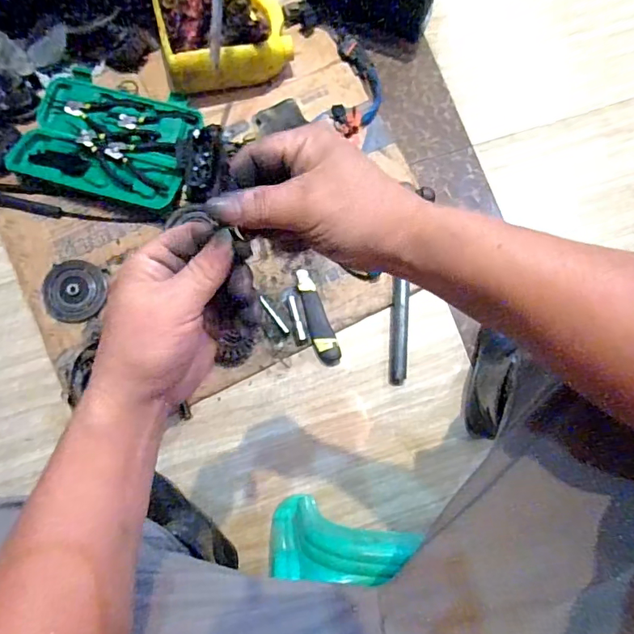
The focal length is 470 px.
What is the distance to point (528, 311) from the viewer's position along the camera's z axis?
27.1 centimetres

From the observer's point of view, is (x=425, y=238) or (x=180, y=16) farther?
(x=180, y=16)

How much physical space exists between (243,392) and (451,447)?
1.152 ft

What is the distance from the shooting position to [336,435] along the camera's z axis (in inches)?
30.76

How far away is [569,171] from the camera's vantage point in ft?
3.09

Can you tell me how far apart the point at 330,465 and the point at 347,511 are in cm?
7.4

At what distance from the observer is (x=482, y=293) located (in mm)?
280

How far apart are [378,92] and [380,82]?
3.9 centimetres

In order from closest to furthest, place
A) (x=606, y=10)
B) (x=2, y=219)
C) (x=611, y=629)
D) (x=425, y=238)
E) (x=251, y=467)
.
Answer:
(x=425, y=238)
(x=611, y=629)
(x=251, y=467)
(x=2, y=219)
(x=606, y=10)

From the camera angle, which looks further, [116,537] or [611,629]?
[611,629]

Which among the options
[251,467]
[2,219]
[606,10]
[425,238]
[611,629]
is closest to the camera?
[425,238]

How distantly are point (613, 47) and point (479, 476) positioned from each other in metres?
1.16

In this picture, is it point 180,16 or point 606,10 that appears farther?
point 606,10

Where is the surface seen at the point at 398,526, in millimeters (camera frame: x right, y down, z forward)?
(127, 328, 740)

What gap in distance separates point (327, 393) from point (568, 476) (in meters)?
0.47

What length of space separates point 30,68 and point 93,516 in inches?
37.35

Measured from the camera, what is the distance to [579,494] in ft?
1.14

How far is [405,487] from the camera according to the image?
2.485 feet

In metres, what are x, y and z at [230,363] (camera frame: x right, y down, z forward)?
(-0.143, 0.077, 0.782)

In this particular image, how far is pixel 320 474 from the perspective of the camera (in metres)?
0.77

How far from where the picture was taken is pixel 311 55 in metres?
0.90

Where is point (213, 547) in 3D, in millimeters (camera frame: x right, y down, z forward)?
(-143, 316, 652)

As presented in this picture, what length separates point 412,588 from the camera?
1.320 ft
